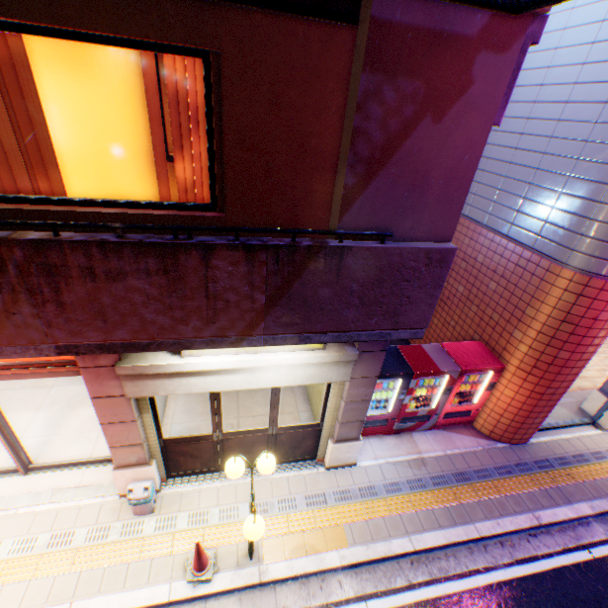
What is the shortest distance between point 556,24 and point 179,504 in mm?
11317

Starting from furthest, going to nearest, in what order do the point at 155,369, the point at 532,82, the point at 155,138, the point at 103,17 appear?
the point at 532,82 → the point at 155,369 → the point at 155,138 → the point at 103,17

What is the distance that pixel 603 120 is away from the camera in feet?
17.0

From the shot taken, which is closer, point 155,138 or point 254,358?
point 155,138

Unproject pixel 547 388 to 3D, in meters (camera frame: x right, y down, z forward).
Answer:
(5.22, 1.81, 6.79)

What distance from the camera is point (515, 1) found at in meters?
2.21

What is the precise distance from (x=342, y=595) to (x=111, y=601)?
140 inches

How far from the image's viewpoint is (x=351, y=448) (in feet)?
21.4

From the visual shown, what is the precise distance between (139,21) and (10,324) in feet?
9.85

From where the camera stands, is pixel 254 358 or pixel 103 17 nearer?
pixel 103 17

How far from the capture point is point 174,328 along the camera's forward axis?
10.4 feet

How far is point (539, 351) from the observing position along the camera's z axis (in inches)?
256

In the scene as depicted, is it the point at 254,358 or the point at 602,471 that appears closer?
the point at 254,358

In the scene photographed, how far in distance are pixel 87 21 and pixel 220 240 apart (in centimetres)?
231

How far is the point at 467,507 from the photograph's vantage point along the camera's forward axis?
6371 mm

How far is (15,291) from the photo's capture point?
2.68 m

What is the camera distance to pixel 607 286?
554 centimetres

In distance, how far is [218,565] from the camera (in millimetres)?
5152

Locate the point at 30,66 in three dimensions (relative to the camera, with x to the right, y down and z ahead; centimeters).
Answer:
(-276, -239, 320)

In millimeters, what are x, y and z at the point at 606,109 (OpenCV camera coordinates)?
(4856, -3124, 5137)

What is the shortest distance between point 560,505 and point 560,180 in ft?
21.5

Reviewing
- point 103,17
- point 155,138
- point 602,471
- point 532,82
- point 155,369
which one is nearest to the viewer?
point 103,17

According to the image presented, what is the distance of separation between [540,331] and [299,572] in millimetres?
6326
